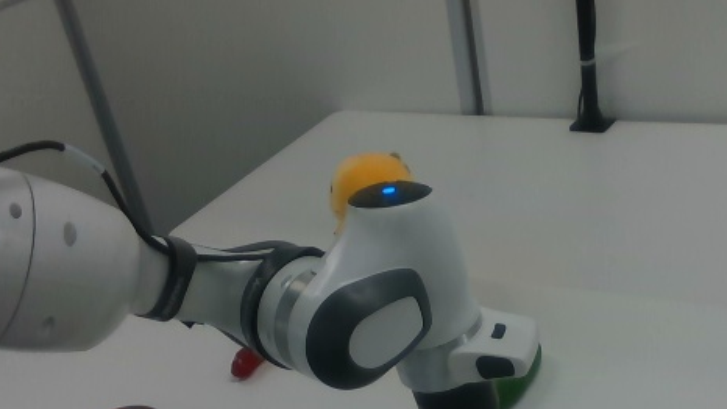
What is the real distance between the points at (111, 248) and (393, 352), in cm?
23.6
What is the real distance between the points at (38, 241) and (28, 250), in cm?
0.7
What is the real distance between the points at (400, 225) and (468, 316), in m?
0.110
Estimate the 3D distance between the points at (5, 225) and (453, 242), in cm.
34.6
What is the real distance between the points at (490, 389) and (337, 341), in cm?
19.2
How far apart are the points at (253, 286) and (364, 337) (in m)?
0.114
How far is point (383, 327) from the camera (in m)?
0.722
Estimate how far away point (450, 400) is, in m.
0.827
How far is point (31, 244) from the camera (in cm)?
54.6
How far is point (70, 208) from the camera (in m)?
0.563
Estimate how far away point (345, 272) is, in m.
0.719
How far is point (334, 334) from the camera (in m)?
0.703
